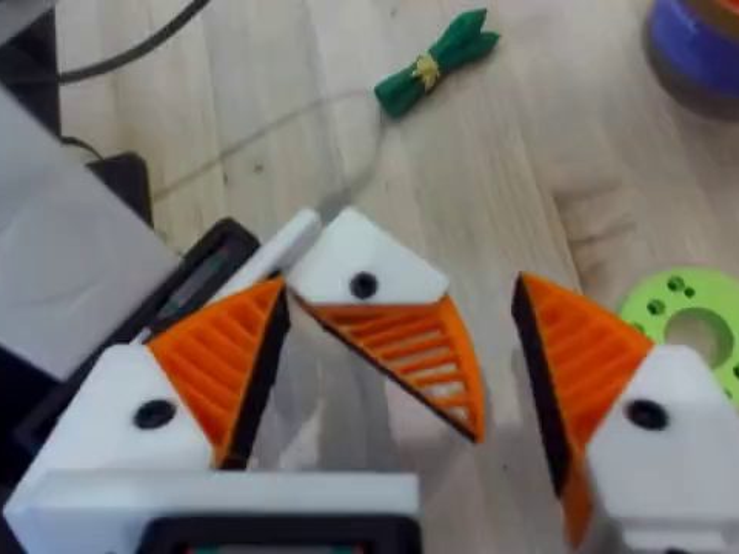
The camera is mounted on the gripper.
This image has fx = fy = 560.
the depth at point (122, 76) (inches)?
18.2 in

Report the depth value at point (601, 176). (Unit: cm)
37.7 cm

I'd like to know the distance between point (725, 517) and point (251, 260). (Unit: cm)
15.2 cm

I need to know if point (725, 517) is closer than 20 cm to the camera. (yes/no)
Yes

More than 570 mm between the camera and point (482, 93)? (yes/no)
No

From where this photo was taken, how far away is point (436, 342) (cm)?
20.3 cm

